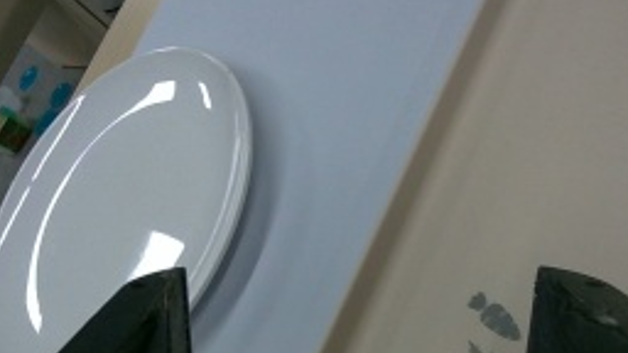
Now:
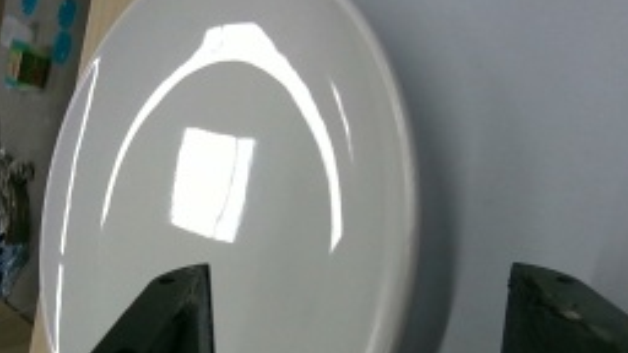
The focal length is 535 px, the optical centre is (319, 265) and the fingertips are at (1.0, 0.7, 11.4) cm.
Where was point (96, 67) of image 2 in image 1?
[79, 102]
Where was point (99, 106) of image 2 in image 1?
[68, 135]
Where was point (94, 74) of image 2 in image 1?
[75, 107]
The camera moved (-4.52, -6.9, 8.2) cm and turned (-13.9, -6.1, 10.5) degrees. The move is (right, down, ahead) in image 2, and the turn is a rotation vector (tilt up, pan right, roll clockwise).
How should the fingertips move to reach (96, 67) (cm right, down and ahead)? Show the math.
Match in image 1: (79, 102)
Lens distortion: small
Without the rotation = (79, 102) rotated by (13.9, 6.1, -10.5) degrees = (86, 4)
Parallax in y = 4 - 67 = -63 px
Pixels from centre = 4 - 265 = -261 px
Depth = (focal length * move down - pixels from centre * move ahead) / parallax = (535 * (-6.9) - (-261) * 8.2) / (-63) = (-3691.5 - (-2140.2)) / (-63) = -1551.3 / (-63) = 24.6 cm
Right of the camera = (x - centre x) * depth / focal length = (96 - 319) * 24.6 / 535 = -10.3 cm
Down from the camera = (y - centre y) * depth / focal length = (67 - 265) * 24.6 / 535 = -9.1 cm
From the fingertips = (right, down, depth) - fingertips = (-10.3, -9.1, 24.6) - (1.0, 0.7, 11.4) = (-11.3, -9.8, 13.2) cm
Between the fingers? no
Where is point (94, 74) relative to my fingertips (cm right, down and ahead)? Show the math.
Match in image 1: (75, 107)
Lens distortion: small
Without the rotation = (75, 107) rotated by (13.9, 6.1, -10.5) degrees = (84, 11)
Parallax in y = 11 - 74 = -63 px
Pixels from centre = 11 - 265 = -254 px
Depth = (focal length * move down - pixels from centre * move ahead) / parallax = (535 * (-6.9) - (-254) * 8.2) / (-63) = (-3691.5 - (-2082.8)) / (-63) = -1608.7 / (-63) = 25.5 cm
Right of the camera = (x - centre x) * depth / focal length = (94 - 319) * 25.5 / 535 = -10.7 cm
Down from the camera = (y - centre y) * depth / focal length = (74 - 265) * 25.5 / 535 = -9.1 cm
From the fingertips = (right, down, depth) - fingertips = (-10.7, -9.1, 25.5) - (1.0, 0.7, 11.4) = (-11.7, -9.8, 14.1) cm
Between the fingers? no
